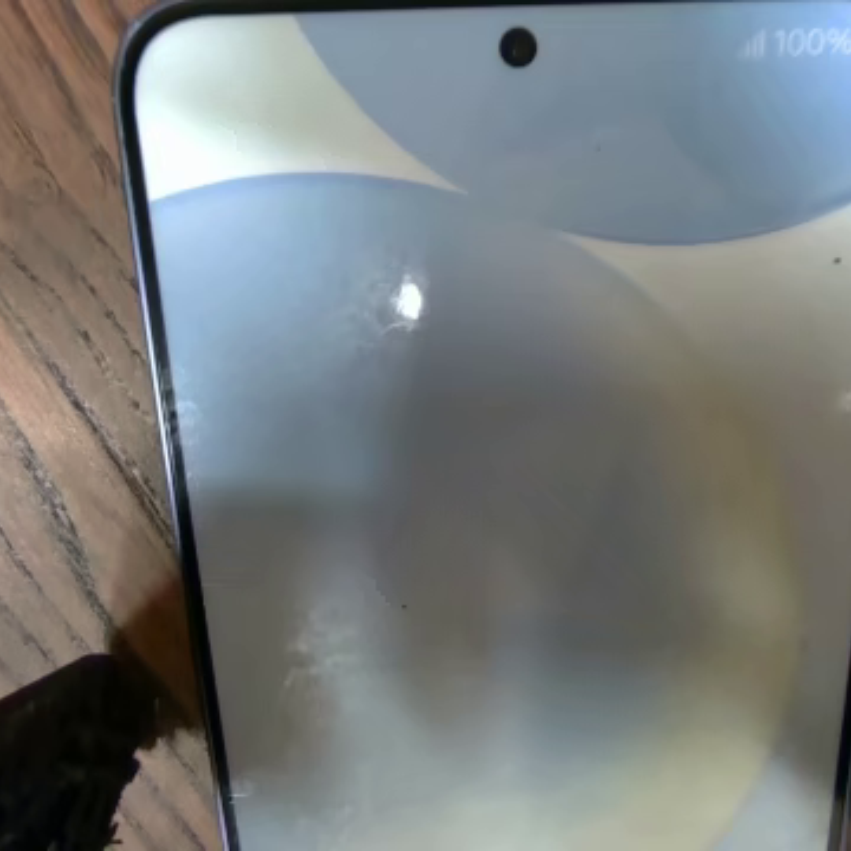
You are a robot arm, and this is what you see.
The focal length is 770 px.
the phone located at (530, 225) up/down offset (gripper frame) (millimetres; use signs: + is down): -56
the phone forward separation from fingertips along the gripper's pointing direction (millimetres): 8
